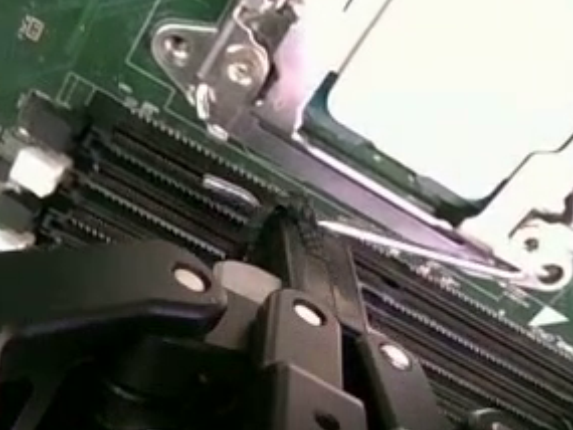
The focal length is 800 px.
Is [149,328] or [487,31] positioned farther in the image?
[487,31]

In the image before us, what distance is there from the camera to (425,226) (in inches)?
6.82

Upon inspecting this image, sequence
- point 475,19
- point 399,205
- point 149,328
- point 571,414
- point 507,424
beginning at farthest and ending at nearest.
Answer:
1. point 571,414
2. point 399,205
3. point 475,19
4. point 507,424
5. point 149,328

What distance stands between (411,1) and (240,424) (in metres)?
0.08

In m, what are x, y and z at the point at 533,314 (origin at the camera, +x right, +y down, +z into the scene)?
(0.058, 0.024, 0.188)

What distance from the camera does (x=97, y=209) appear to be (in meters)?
0.17

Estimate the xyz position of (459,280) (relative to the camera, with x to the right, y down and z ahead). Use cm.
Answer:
(3.9, 1.5, 18.3)

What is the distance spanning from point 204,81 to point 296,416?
85mm

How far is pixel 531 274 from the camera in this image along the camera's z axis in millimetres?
181

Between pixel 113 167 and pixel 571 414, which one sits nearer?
pixel 113 167

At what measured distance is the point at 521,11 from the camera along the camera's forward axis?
147 mm

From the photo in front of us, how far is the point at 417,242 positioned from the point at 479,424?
0.201ft

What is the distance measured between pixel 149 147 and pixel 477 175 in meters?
0.07

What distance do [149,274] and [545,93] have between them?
86 mm

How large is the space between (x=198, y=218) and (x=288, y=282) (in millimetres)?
46

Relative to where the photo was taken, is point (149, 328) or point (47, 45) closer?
point (149, 328)

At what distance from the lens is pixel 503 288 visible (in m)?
0.18

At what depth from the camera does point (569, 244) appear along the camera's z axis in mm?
178

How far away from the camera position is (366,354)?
0.12 meters

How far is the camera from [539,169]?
0.16 metres

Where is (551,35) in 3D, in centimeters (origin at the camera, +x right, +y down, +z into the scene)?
(4.7, -3.2, 14.9)

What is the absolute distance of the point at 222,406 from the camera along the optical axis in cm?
11.2

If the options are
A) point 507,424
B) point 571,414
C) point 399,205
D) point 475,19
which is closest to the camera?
point 507,424
